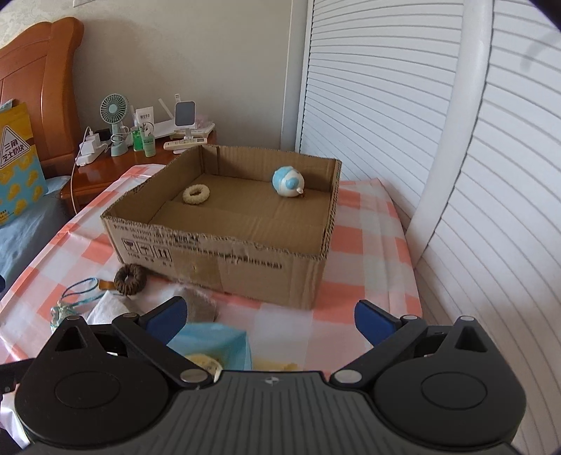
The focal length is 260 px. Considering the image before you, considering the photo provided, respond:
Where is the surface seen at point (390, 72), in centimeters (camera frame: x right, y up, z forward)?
(23.4, 33.2, 39.5)

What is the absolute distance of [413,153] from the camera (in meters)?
0.391

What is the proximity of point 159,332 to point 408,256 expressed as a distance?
1.126ft

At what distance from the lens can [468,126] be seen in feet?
0.740

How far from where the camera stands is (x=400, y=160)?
0.432 m

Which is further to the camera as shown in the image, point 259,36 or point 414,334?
point 259,36

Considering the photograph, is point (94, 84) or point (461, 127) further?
point (94, 84)

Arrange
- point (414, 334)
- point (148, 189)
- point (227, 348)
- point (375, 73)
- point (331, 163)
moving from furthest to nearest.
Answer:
point (375, 73) → point (331, 163) → point (148, 189) → point (227, 348) → point (414, 334)

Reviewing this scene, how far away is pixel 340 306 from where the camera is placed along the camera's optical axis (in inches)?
10.58

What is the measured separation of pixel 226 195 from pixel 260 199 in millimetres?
57

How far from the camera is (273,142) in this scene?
3.450ft

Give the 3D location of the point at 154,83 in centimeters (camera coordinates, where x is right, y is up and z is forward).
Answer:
(-43.7, 59.5, 78.2)

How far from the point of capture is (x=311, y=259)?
212 mm

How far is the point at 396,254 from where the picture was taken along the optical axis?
1.101 feet

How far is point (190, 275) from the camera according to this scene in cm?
27.2

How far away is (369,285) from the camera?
0.956ft

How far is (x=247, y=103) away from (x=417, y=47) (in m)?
0.740

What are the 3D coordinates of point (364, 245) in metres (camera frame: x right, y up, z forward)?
(0.130, -0.007, 0.347)

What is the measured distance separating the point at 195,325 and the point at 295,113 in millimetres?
981

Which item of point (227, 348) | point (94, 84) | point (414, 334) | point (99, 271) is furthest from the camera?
point (94, 84)

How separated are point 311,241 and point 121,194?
14.46 inches

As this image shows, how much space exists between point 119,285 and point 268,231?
0.196 m

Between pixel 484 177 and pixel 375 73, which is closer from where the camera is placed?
pixel 484 177
